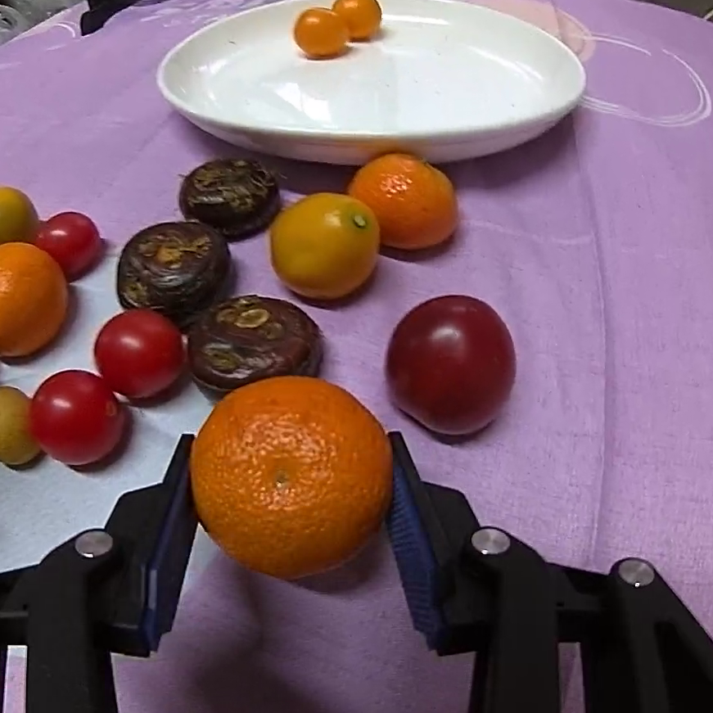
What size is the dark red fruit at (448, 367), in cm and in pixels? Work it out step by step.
Actual size: about 3.8 cm
Edge pixels: (421, 423), (481, 302)
Size in pixels = sqrt((481 - 421)^2 + (423 - 302)^2) = 135 px
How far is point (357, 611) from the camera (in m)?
0.12
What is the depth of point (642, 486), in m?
0.12
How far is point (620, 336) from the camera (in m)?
0.16
